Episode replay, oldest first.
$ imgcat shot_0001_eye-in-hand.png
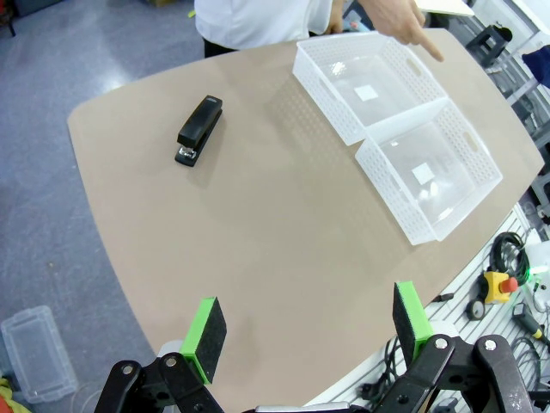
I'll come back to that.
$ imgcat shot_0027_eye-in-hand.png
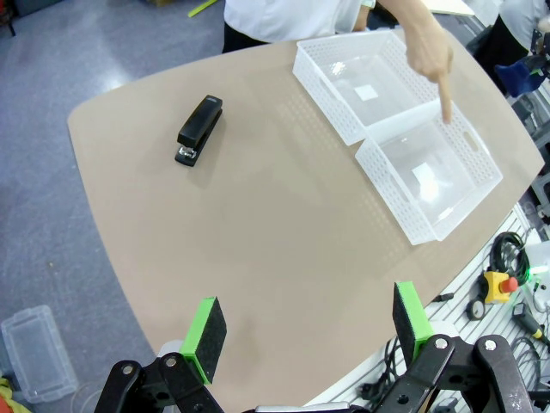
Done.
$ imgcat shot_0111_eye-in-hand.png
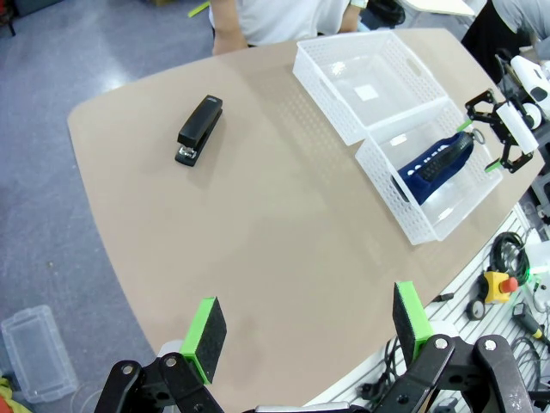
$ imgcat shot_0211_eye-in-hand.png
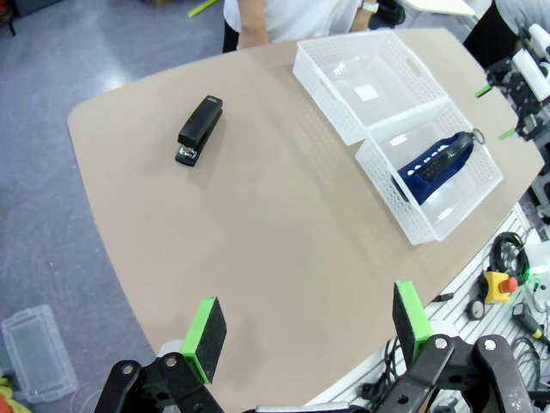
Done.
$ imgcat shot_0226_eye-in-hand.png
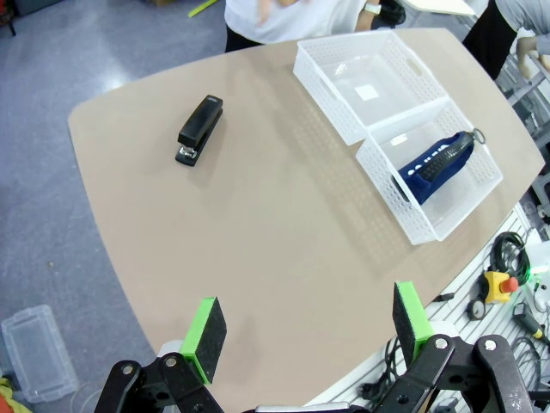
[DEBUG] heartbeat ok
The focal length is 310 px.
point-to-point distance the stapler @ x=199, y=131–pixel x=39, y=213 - 1.272 metres
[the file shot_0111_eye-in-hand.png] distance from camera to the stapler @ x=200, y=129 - 0.428 metres
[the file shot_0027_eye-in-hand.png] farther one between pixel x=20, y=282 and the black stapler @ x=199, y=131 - Pixel x=20, y=282
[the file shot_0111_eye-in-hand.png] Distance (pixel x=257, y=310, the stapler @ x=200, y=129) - 0.268 metres
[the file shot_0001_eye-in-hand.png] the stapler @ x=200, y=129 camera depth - 0.429 metres
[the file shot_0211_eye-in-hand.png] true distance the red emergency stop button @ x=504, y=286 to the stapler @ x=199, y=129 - 0.773 metres
